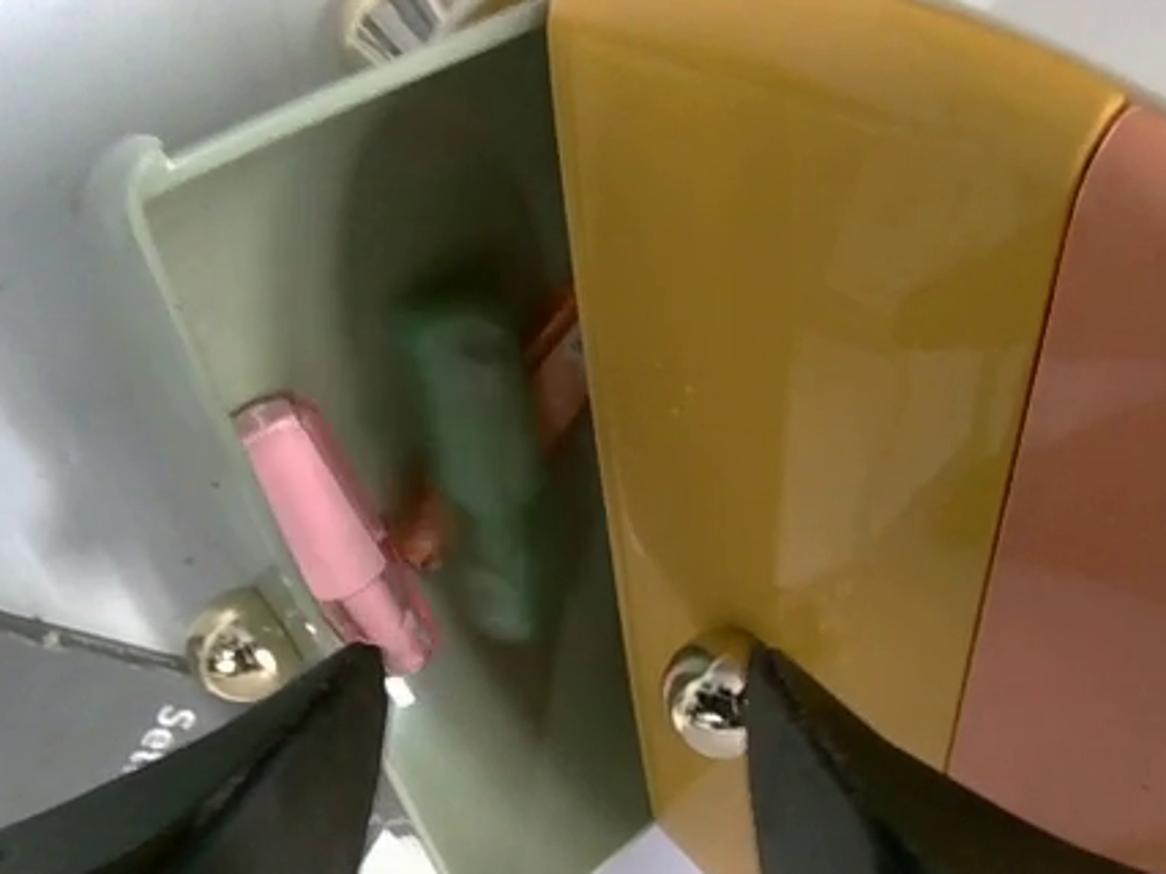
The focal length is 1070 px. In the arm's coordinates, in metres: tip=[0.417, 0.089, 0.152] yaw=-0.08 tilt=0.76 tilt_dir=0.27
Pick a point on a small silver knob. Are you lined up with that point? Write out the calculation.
Small silver knob: at (705, 692)
Spot straight below the gripper: (160, 331)
Offset right in the image ≈ 0.032 m
Offset up in the image ≈ -0.029 m
Image right, in the arm's axes = (cos(yaw), sin(yaw)) = (cos(-0.08), sin(-0.08)) = (0.997, -0.080)
Image up, in the arm's axes = (-sin(yaw), cos(yaw)) = (0.080, 0.997)
Move = offset right · image right + offset up · image up = 0.032 · (0.997, -0.080) + (-0.029) · (0.080, 0.997) = (0.030, -0.031) m
New position = tip + move = (0.417, 0.089) + (0.030, -0.031) = (0.447, 0.058) m
Length of the move = √(0.030² + (-0.031)²) = 0.043 m
Lined up (within 0.02 m)? 0.043 ≥ 0.02, so no
